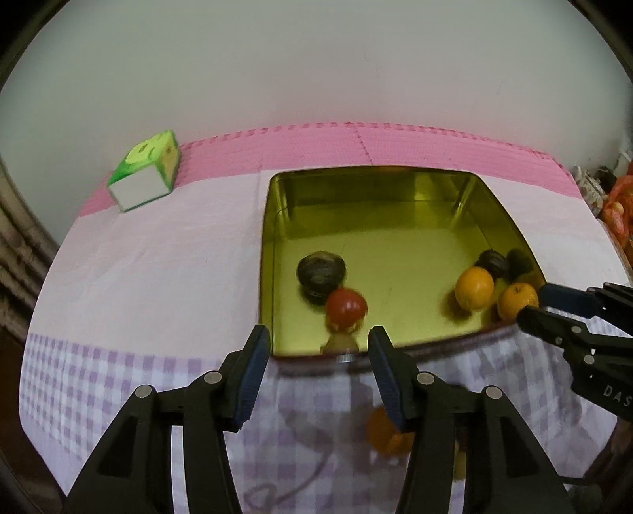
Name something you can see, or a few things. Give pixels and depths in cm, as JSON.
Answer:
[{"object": "green box", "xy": [144, 172], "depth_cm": 25.9}]

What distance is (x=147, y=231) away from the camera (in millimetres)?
258

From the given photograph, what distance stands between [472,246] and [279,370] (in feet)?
0.746

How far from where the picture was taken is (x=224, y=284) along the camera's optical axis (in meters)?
0.211

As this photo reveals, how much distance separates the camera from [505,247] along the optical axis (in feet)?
0.658

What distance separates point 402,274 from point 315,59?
376 mm

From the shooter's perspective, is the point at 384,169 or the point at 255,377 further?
the point at 384,169

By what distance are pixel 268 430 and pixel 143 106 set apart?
0.550 m

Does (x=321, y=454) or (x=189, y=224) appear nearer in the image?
(x=321, y=454)

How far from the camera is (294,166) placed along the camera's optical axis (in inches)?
12.56

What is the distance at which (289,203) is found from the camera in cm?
25.4

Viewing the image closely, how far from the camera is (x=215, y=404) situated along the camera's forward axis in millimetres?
66

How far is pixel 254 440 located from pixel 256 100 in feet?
1.566

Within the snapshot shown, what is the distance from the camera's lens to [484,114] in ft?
1.187

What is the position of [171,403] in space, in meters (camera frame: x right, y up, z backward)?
(-0.051, -0.048, -0.064)

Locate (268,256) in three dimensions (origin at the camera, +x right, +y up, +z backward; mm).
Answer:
(-39, 8, -191)

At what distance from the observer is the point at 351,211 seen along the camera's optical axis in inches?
10.17

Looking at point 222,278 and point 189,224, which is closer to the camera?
point 222,278
